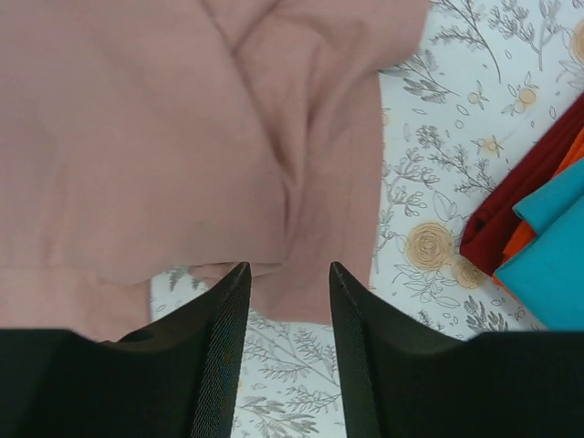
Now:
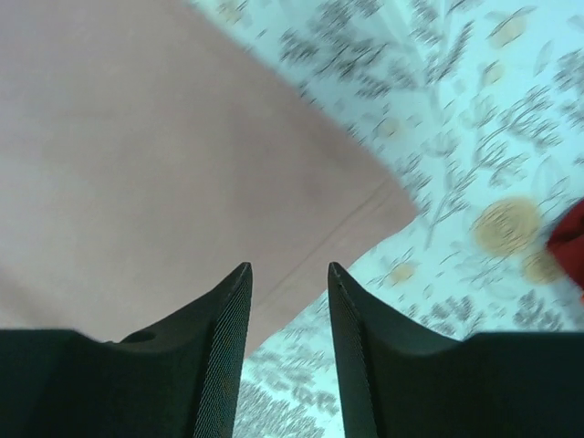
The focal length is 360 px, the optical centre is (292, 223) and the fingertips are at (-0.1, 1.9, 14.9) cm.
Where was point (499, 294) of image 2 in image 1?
[446, 304]
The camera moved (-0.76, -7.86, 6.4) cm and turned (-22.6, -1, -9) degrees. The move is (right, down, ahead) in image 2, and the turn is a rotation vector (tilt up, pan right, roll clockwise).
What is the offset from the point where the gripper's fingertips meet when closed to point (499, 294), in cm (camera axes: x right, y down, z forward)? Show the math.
In image 1: (446, 304)
Lens distortion: small
Corrected for the turn = (446, 304) rotated by (22.6, 1, 9) degrees = (447, 184)
Parallax in y = 184 - 294 = -110 px
Pixels from centre = 184 - 223 = -39 px
Depth = (focal length · move down - pixels from centre · move ahead) / parallax = (360 · (-7.86) - (-39) · 6.4) / (-110) = (-2829.6 - (-249.6)) / (-110) = -2580 / (-110) = 23.5 cm
Right of the camera ≈ 13.7 cm
Down from the camera ≈ 4.7 cm
From the fingertips = (right, down, depth) - fingertips = (13.7, 4.7, 23.5) - (-0.1, 1.9, 14.9) = (13.8, 2.8, 8.6) cm
Between the fingers? no
